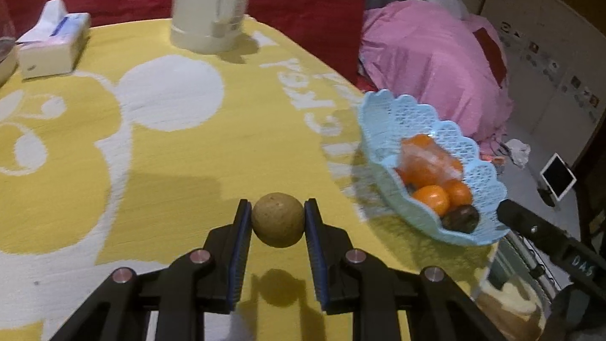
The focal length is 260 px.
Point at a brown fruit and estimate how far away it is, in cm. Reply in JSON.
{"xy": [278, 220], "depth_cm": 11.0}
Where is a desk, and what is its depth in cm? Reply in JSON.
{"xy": [179, 200], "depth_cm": 18.8}
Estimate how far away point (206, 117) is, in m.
0.27
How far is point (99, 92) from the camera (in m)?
0.25
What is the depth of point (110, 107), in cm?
23.7
